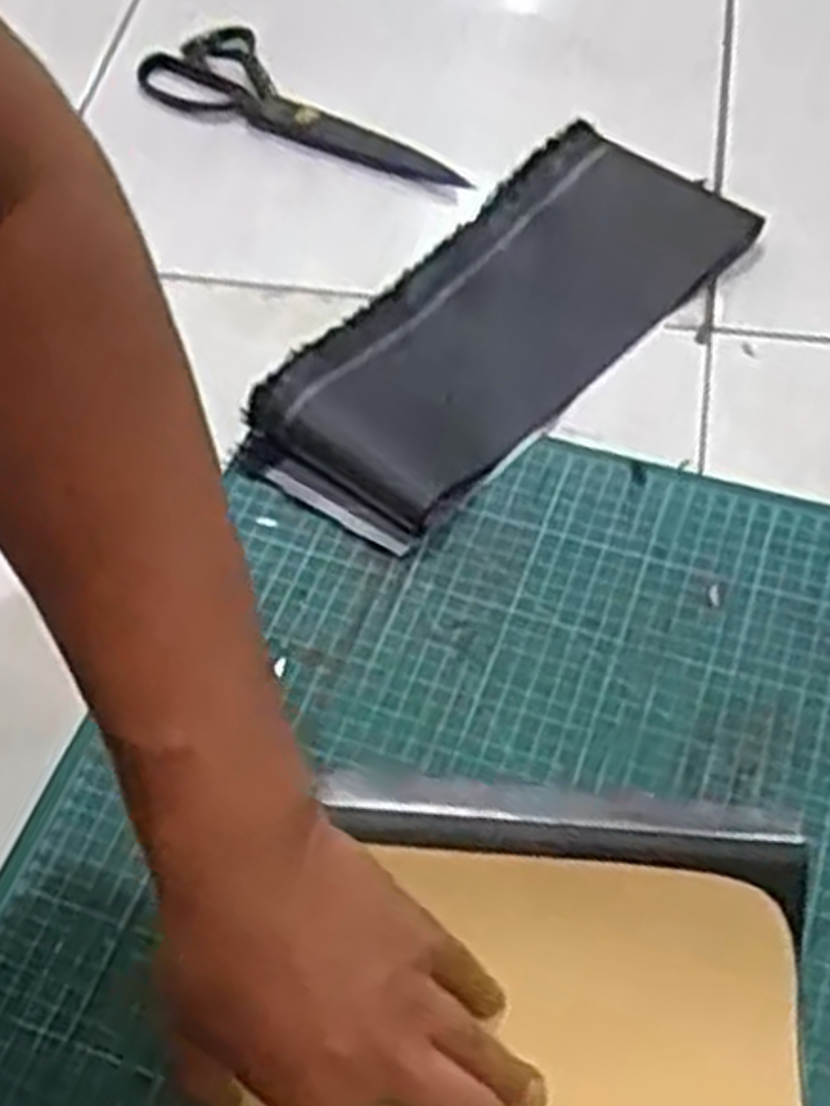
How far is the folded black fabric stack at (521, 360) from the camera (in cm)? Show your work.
Edges: (292, 499), (666, 169)
Physical span across the view ≈ 26.4 cm
Span in pixels = √((666 - 292)² + (499 - 169)²) = 499 px
Focal length ≈ 1290 px
Distance from the camera = focal length × physical span / span in pixels = 1290 × 26.4 / 499 = 68.2 cm
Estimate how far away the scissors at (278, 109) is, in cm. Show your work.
Edges: (137, 82), (471, 182)
Physical span across the view ≈ 21.9 cm
Span in pixels = √((471 - 137)² + (182 - 82)²) = 349 px
Distance from the camera = focal length × physical span / span in pixels = 1290 × 21.9 / 349 = 80.9 cm
